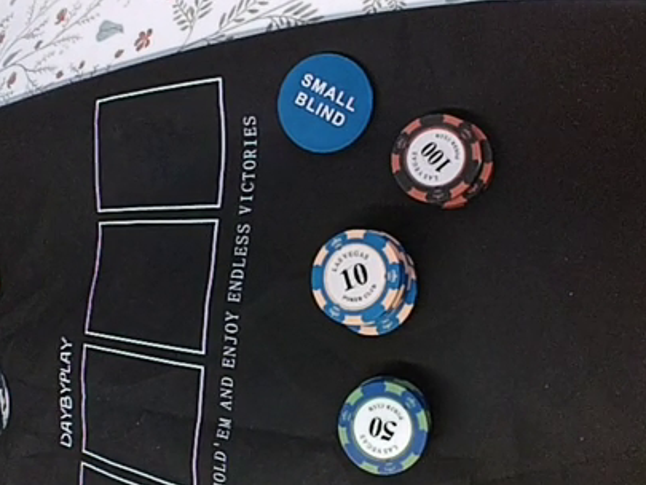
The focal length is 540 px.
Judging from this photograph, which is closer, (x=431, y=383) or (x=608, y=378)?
(x=608, y=378)

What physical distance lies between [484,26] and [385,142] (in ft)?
0.237

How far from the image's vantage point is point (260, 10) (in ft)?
0.986

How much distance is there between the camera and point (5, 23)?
0.450 m

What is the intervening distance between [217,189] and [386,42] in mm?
115

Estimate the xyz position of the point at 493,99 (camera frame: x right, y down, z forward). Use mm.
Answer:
(75, -64, 227)

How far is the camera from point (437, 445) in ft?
0.707

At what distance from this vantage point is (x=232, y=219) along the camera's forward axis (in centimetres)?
27.9

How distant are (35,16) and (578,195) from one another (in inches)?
18.23

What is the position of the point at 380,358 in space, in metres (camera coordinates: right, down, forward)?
(0.025, 0.050, 0.233)

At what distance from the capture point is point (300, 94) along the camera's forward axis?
0.259m

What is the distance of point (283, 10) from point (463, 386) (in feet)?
0.732

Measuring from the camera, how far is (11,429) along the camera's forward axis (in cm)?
34.1

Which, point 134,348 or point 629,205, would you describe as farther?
point 134,348

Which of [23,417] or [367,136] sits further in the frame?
[23,417]

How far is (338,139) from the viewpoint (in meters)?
0.254

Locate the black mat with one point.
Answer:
(579, 307)

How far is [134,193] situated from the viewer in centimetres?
30.9
